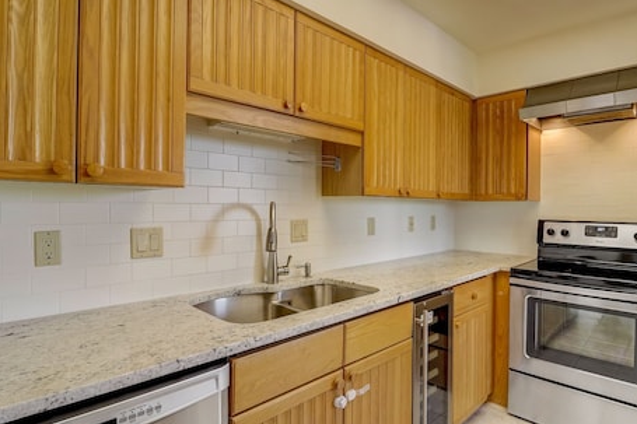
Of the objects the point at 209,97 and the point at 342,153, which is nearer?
the point at 209,97

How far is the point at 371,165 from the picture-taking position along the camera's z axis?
205 cm

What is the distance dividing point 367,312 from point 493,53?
93.2 inches

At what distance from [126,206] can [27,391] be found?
800 mm

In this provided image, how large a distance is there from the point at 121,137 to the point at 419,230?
2.23 m

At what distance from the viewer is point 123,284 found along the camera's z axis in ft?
4.90

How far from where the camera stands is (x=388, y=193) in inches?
85.4

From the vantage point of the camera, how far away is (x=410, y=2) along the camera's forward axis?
7.33 feet

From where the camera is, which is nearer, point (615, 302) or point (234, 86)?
point (234, 86)

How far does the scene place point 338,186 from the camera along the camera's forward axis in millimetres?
2117

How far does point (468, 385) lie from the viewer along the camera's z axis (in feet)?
7.14

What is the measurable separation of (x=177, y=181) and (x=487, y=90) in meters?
2.48

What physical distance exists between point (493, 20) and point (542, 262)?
63.2 inches

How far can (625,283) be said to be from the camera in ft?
6.34

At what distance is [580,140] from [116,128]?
2.88m

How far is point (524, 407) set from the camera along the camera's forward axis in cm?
228

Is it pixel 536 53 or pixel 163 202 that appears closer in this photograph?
pixel 163 202

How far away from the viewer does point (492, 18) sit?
2.39 m

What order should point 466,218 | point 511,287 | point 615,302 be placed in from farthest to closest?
1. point 466,218
2. point 511,287
3. point 615,302

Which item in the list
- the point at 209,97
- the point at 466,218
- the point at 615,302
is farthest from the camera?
the point at 466,218

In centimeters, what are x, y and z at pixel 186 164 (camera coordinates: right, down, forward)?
(-55, -20, 166)

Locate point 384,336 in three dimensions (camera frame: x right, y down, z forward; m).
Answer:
(0.27, 0.51, 1.58)

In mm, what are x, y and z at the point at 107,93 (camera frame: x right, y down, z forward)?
(-641, -363, 1200)
